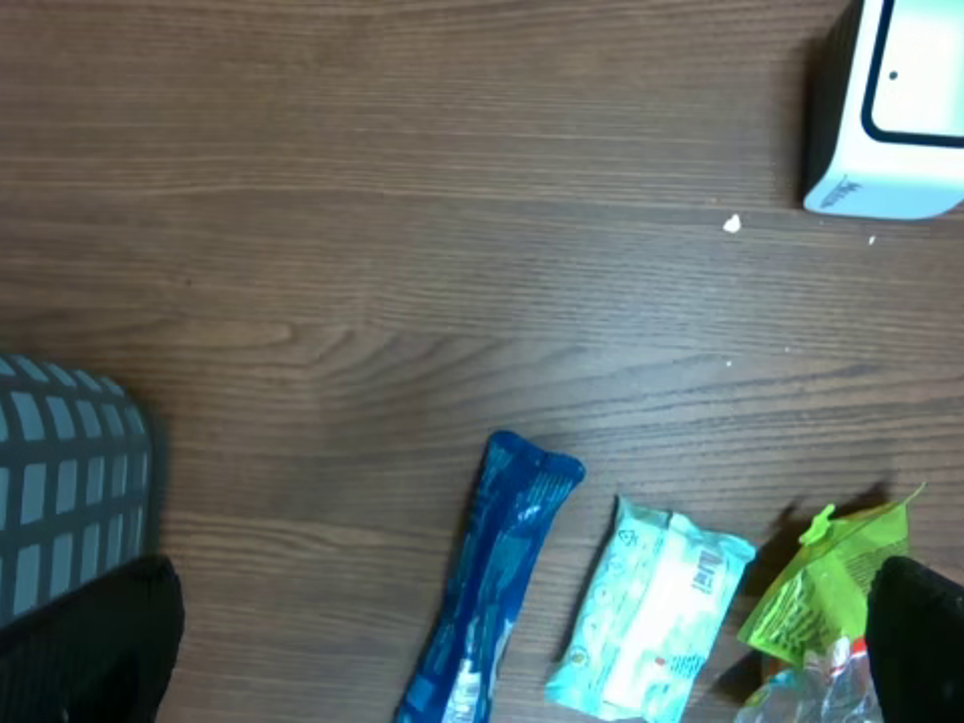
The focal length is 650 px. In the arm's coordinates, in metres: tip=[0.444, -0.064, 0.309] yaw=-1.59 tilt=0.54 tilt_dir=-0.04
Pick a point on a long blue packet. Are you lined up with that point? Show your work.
Long blue packet: at (533, 478)
Spot straight below the gripper: (506, 463)
Gap right in the picture ≈ 0.015 m
Gap up in the picture ≈ -0.008 m
Picture right, in the arm's axes = (cos(yaw), sin(yaw)) = (cos(-1.59), sin(-1.59)) = (-0.019, -1.000)
Picture up, in the arm's axes = (-sin(yaw), cos(yaw)) = (1.000, -0.019)
Move = gap right × picture right + gap up × picture up = 0.015 × (-0.019, -1.000) + (-0.008) × (1.000, -0.019) = (-0.008, -0.015) m
Goal = tip + move = (0.444, -0.064) + (-0.008, -0.015) = (0.436, -0.079) m
Length of the move = √((-0.008)² + (-0.015)²) = 0.017 m
Lined up (within 0.02 m)? 0.017 < 0.02, so yes
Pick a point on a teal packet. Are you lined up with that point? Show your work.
Teal packet: at (669, 569)
Spot straight below the gripper: (506, 463)
Gap right in the picture ≈ 0.094 m
Gap up in the picture ≈ -0.058 m
Picture right, in the arm's axes = (cos(yaw), sin(yaw)) = (cos(-1.59), sin(-1.59)) = (-0.019, -1.000)
Picture up, in the arm's axes = (-sin(yaw), cos(yaw)) = (1.000, -0.019)
Move = gap right × picture right + gap up × picture up = 0.094 × (-0.019, -1.000) + (-0.058) × (1.000, -0.019) = (-0.060, -0.093) m
Goal = tip + move = (0.444, -0.064) + (-0.060, -0.093) = (0.384, -0.157) m
Length of the move = √((-0.060)² + (-0.093)²) = 0.111 m
Lined up (within 0.02 m)? 0.111 ≥ 0.02, so no
